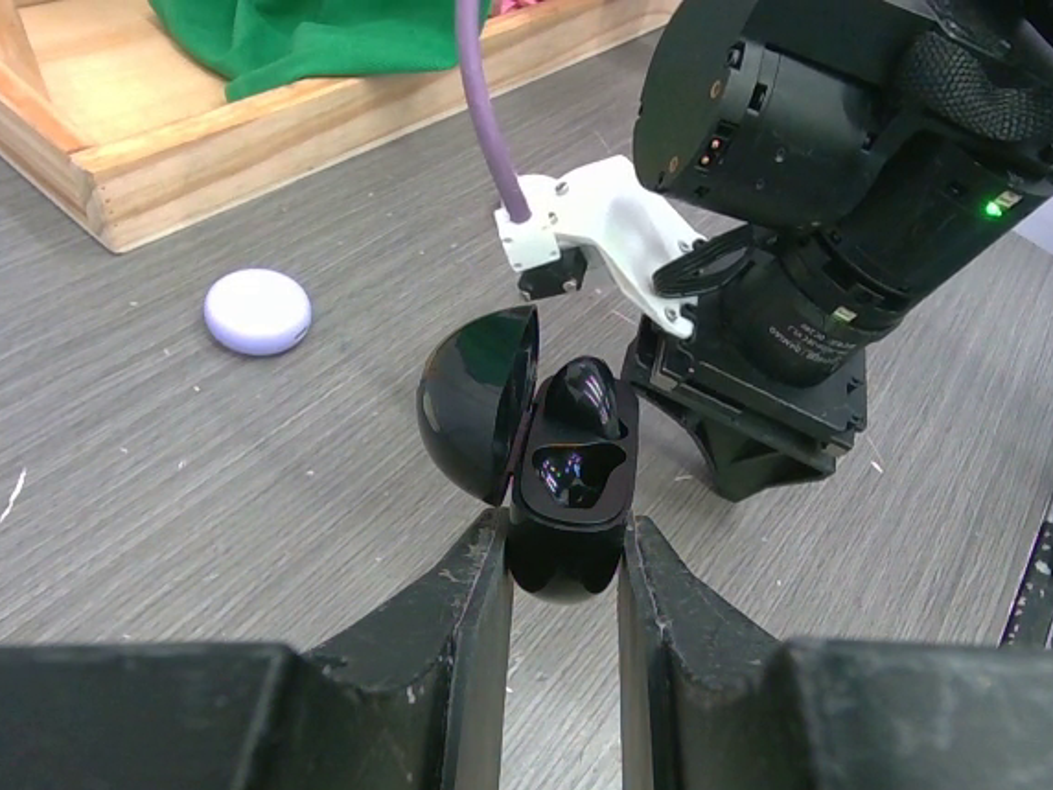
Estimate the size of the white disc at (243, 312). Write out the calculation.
Physical size ~ 4.8 cm
Opposite edges: (205, 312), (310, 312)
Size in pixels = 310 - 205 = 105 px
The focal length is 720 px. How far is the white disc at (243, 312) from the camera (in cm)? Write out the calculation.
Distance = focal length * physical size / size in pixels = 720 * 4.8 / 105 = 32.9 cm
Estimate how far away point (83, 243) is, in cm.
36.8
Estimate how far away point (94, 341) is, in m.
0.337
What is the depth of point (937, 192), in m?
0.202
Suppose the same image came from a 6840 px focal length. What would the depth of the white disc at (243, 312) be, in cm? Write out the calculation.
Distance = focal length * physical size / size in pixels = 6840 * 4.8 / 105 = 312.7 cm
